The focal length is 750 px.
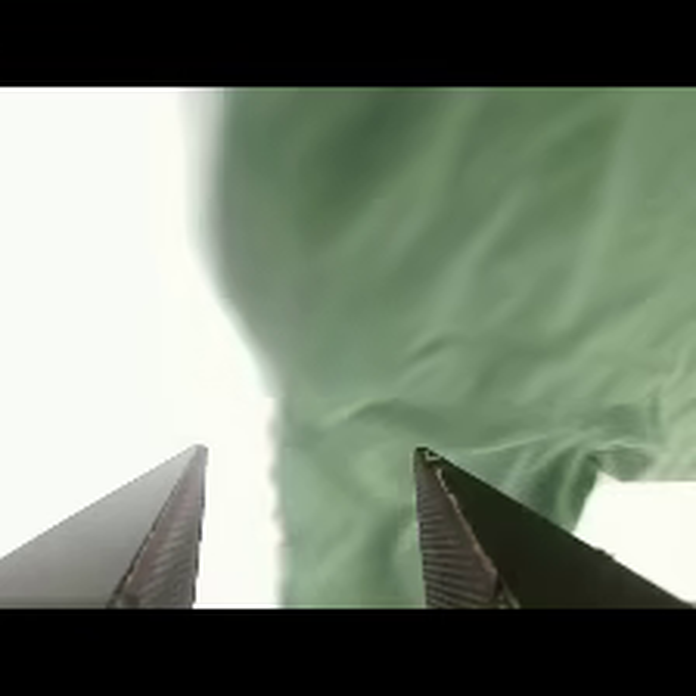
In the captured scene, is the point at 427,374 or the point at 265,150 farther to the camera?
the point at 427,374

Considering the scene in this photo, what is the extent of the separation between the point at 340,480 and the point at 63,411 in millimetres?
113

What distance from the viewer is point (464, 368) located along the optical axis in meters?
0.271

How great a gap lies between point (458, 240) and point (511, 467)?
0.145 metres

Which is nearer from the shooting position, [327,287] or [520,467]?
[327,287]

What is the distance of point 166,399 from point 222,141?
0.241ft

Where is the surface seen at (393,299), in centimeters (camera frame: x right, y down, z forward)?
(2.1, -1.9, 23.0)

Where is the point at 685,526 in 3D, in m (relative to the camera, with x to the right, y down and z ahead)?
(0.259, 0.120, 0.537)

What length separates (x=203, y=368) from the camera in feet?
0.676

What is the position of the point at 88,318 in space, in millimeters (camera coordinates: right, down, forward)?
(-56, -10, 178)

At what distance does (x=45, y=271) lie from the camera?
165mm

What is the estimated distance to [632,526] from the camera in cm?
47.7

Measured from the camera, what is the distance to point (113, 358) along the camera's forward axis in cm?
18.9

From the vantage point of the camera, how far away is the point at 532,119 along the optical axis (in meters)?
0.216

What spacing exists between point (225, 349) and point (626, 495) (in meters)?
0.318

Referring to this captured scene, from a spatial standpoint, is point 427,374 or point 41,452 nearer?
point 41,452

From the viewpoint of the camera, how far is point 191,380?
0.677 ft

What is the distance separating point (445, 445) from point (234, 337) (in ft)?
0.404

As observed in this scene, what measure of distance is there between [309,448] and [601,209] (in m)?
0.130

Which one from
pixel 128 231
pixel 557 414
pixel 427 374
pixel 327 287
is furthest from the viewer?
pixel 557 414

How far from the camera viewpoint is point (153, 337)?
19.1 centimetres

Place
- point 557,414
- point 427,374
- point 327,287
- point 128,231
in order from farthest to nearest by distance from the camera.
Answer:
point 557,414 → point 427,374 → point 327,287 → point 128,231

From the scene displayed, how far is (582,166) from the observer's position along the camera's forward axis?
240 mm
